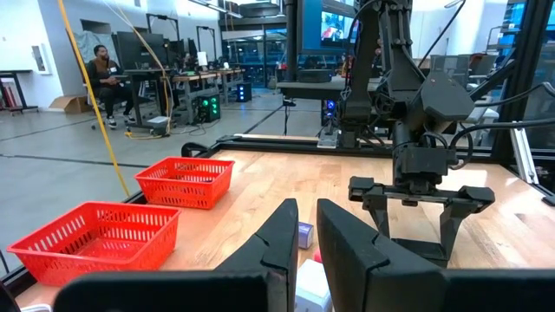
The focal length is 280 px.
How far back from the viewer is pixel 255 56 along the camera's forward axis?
501.6cm

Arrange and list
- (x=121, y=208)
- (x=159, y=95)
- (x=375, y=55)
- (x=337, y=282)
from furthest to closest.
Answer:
(x=159, y=95) → (x=375, y=55) → (x=121, y=208) → (x=337, y=282)

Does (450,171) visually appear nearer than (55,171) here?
Yes

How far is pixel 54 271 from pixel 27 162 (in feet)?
12.236

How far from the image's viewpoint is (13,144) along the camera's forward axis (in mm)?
3690

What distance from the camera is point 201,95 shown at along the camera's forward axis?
4365 millimetres

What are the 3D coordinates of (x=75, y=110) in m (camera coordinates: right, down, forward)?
(-3.650, -0.865, 4.951)

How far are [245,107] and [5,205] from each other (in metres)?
3.482

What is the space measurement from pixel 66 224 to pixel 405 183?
0.455 m

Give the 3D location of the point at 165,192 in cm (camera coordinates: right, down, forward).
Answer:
(-20.1, 5.9, 49.2)

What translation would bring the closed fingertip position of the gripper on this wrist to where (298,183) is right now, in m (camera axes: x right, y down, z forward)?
(0.029, 0.032, 0.479)

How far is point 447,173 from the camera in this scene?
1.100ft

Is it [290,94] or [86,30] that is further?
[86,30]

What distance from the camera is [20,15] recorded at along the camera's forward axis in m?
4.390

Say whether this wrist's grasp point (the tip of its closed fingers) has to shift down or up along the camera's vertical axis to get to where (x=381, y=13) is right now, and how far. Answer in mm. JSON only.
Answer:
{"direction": "up", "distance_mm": 272}

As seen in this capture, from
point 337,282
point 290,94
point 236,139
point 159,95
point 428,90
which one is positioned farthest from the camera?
point 159,95

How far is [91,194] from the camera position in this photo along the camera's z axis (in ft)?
7.589

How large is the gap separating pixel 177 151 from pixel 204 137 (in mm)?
553

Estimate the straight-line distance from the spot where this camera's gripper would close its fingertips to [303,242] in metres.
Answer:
0.289

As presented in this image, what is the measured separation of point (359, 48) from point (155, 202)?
515 millimetres

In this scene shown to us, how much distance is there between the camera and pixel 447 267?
34.8 cm

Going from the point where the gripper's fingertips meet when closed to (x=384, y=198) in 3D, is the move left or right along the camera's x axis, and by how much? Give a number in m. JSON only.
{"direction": "right", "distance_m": 0.130}

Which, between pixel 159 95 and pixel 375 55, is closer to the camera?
pixel 375 55

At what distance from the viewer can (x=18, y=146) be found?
360.2 cm

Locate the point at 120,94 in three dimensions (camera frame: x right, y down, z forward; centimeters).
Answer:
(-232.2, -95.0, 407.2)

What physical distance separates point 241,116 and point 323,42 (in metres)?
3.459

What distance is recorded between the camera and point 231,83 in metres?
5.051
